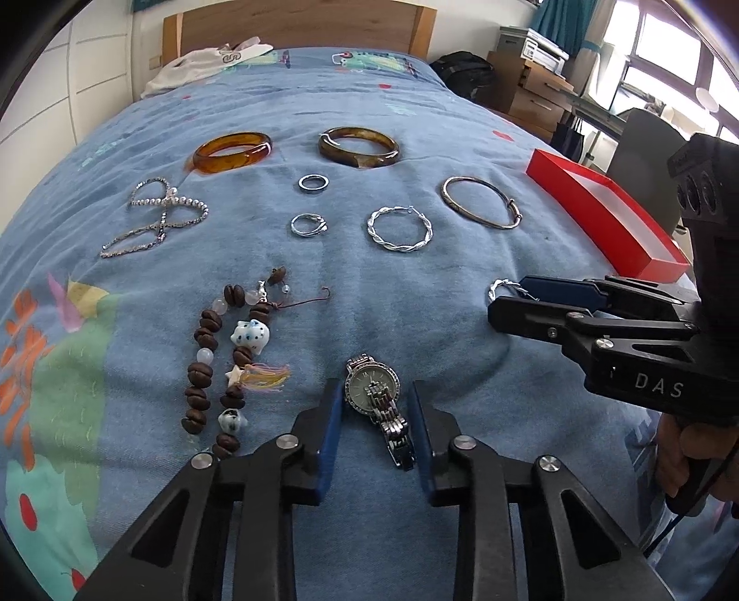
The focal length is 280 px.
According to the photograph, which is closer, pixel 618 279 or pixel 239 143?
pixel 618 279

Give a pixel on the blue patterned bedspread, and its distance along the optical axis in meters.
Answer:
[416,116], 0.371 meters

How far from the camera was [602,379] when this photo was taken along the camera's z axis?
7.3cm

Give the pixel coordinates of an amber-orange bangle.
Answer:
(231,153)

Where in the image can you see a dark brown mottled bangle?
[358,147]

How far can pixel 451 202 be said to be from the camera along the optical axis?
0.194 m

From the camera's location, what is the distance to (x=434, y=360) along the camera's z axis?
0.398 feet

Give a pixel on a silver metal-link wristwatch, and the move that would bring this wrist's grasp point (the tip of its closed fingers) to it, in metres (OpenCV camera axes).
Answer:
(379, 407), offset (0.002, 0.000, -0.026)

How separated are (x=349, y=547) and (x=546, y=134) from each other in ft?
7.090

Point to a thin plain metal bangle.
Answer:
(481, 208)

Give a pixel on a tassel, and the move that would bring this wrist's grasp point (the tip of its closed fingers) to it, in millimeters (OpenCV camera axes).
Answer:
(265, 377), offset (-44, -10, -24)

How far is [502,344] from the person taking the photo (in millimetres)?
129

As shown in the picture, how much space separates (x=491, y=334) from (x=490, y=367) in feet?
0.061

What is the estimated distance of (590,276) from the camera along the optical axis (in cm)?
17.0

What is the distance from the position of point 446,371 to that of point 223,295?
0.108 metres

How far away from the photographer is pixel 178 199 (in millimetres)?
152

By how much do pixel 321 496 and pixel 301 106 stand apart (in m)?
0.446

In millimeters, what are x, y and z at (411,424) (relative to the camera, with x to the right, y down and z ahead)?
(13, 39, 97)

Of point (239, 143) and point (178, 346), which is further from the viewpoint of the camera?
point (239, 143)

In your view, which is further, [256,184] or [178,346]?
[256,184]

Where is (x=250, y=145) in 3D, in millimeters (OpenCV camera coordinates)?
(-119, -161, 217)

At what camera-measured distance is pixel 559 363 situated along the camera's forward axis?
0.126 m

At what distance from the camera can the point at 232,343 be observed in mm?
111
